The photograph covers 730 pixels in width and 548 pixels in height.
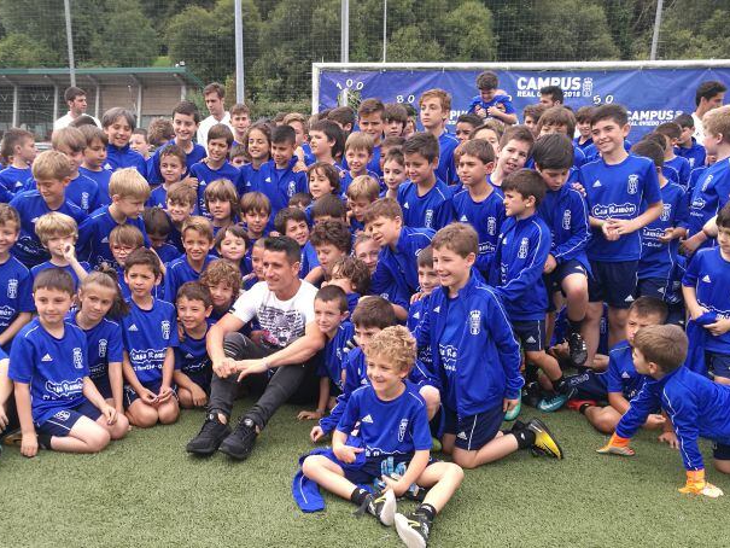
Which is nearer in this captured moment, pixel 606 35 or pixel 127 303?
pixel 127 303

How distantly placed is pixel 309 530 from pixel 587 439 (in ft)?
5.87

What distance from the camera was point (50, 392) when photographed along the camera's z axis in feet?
11.2

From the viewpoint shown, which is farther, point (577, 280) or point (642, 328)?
point (577, 280)

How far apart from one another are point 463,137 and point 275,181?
1893mm

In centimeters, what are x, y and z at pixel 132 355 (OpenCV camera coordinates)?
(-141, 49, 378)

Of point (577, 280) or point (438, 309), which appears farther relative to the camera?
point (577, 280)

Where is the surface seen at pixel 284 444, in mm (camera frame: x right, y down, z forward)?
(-451, 950, 3518)

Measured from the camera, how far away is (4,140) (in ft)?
17.0

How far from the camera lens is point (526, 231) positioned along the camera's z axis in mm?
3754

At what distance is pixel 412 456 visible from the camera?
3.00m

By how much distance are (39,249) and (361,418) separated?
108 inches

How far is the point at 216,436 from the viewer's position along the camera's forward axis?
3.39m

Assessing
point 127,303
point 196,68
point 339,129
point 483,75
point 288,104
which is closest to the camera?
point 127,303

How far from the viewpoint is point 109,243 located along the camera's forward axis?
4.24m

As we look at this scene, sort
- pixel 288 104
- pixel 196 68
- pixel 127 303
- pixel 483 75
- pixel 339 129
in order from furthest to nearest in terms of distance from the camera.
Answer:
pixel 196 68
pixel 288 104
pixel 483 75
pixel 339 129
pixel 127 303

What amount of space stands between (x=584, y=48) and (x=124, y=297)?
17.4 metres

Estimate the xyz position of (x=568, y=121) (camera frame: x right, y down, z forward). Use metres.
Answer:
(1.52, -1.14, 4.83)

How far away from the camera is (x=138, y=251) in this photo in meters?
3.77

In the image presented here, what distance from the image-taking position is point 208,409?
365 cm

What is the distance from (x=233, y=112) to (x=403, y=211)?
11.5 feet

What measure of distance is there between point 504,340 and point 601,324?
5.48ft

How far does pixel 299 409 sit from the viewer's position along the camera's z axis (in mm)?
4046
